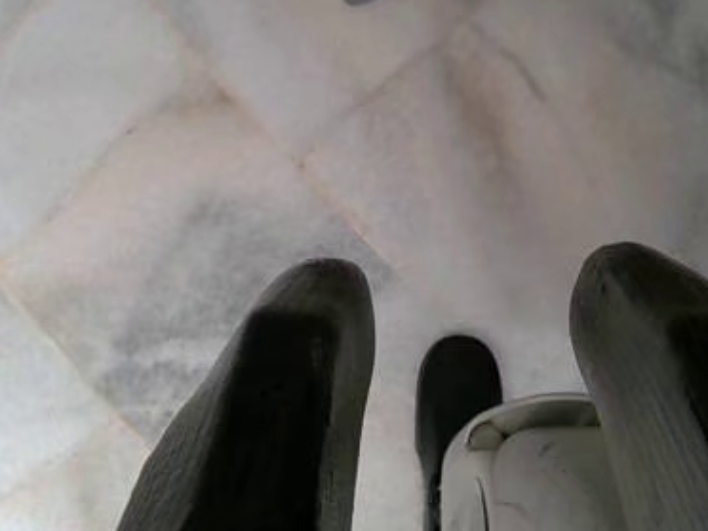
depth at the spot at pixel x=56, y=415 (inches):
27
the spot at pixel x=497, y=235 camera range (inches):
27
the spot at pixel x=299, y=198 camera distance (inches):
27
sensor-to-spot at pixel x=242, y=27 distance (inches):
28
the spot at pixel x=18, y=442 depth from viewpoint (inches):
27
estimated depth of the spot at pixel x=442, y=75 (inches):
27
